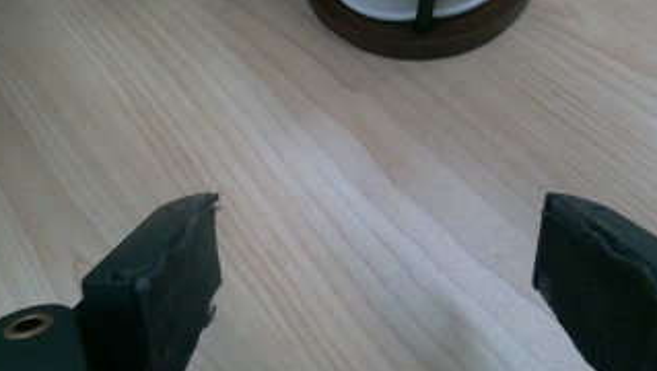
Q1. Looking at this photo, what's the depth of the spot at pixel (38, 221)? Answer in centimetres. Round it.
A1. 18 cm

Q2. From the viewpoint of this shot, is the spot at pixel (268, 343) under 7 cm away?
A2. No

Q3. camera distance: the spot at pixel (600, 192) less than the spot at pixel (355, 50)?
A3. Yes

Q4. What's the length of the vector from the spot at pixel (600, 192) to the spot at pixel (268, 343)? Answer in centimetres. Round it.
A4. 13 cm

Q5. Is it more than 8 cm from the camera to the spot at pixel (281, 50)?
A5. Yes

